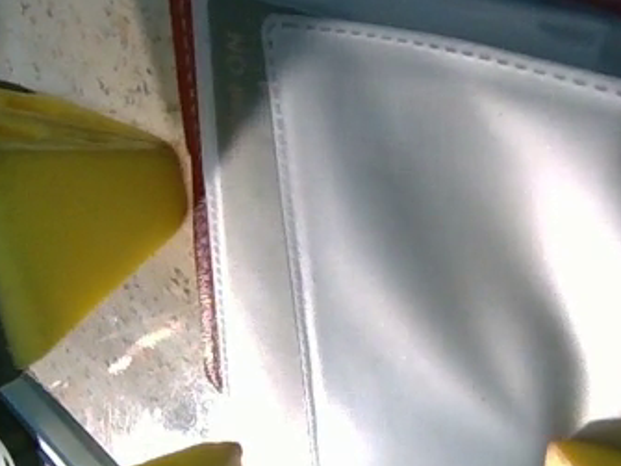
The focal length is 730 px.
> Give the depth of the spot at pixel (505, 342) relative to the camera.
Approximately 88 millimeters.
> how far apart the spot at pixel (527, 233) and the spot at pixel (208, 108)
Approximately 53 millimeters.
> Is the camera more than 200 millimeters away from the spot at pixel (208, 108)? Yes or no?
No.
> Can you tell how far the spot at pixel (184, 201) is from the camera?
Approximately 134 millimeters.
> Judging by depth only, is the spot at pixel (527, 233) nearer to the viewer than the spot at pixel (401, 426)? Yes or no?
Yes.
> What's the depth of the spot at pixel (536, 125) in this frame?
Approximately 72 millimeters.
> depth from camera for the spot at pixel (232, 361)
Approximately 145 millimeters.
